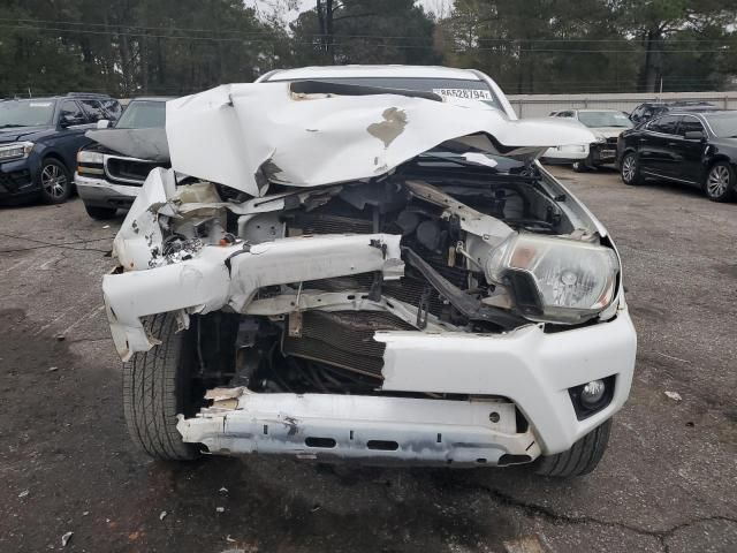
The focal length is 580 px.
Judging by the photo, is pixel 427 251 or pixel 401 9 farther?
pixel 401 9

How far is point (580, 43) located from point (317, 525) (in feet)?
137

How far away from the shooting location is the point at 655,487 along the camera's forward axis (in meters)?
2.62

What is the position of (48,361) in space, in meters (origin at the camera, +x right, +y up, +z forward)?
(-2.11, -0.56, 3.86)

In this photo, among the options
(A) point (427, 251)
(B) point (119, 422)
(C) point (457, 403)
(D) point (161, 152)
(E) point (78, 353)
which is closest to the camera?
(C) point (457, 403)

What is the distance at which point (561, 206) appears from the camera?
2.84 metres

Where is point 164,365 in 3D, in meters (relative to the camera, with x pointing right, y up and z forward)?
(-0.86, -0.37, 2.44)

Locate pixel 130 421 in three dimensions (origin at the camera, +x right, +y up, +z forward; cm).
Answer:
(-101, -61, 247)

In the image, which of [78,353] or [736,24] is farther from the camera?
[736,24]

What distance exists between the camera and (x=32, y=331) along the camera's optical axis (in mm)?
4371

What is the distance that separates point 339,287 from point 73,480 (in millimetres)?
1516

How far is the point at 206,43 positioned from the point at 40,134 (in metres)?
33.5

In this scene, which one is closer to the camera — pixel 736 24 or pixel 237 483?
pixel 237 483

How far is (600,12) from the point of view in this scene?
37250 mm

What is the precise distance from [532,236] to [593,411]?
70 centimetres

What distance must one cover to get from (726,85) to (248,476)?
47401 mm

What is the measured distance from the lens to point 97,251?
255 inches

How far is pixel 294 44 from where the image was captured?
131 feet

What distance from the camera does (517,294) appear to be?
2.17 meters

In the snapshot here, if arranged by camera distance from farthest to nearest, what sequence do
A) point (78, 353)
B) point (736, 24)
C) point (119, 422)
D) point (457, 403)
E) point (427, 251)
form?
1. point (736, 24)
2. point (78, 353)
3. point (119, 422)
4. point (427, 251)
5. point (457, 403)

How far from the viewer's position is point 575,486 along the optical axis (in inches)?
104

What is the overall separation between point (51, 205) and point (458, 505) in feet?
29.8

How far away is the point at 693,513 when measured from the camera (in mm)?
2445
